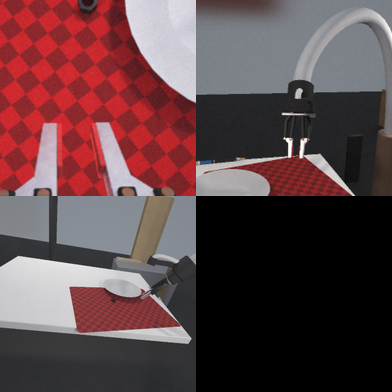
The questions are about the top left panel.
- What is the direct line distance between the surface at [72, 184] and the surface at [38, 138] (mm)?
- About 49 mm
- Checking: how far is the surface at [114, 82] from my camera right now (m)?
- About 0.202 m
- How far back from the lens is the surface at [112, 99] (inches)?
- About 7.9 in
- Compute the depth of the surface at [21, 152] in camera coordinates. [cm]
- About 18.9 cm
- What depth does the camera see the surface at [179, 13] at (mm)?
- About 208 mm
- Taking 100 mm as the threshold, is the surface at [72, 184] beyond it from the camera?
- Yes
